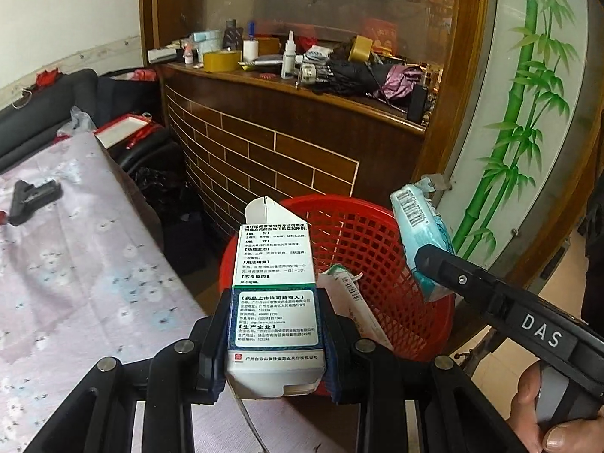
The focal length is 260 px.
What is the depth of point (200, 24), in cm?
94.9
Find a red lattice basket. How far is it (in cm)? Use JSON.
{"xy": [354, 233], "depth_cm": 29.9}
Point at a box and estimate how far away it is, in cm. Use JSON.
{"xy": [275, 349], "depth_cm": 8.0}
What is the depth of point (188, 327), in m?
0.204
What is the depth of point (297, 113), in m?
0.497
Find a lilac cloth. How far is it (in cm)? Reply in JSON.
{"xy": [73, 287], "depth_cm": 21.8}
